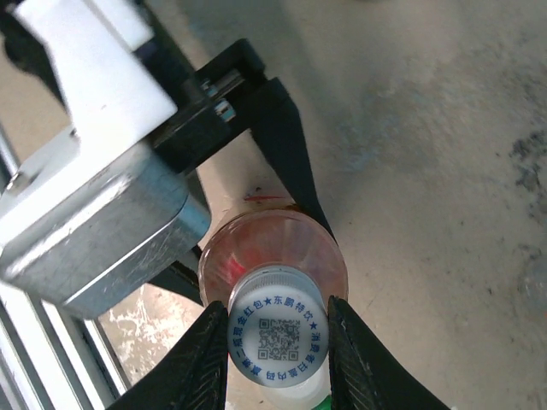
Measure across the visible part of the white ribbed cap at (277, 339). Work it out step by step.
Physical size ≈ 3.3 cm
Opposite edges: (277, 266), (277, 387)
Size in pixels = 387 - 266 = 121 px
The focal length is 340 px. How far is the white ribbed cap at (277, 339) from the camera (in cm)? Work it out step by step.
Distance from the camera = focal length * physical size / size in pixels = 340 * 3.3 / 121 = 9.3 cm
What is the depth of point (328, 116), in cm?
27.9
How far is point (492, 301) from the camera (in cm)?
27.9
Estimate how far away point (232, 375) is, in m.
0.28
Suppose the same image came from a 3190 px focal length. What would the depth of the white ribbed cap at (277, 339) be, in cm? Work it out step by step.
Distance from the camera = focal length * physical size / size in pixels = 3190 * 3.3 / 121 = 87.0 cm
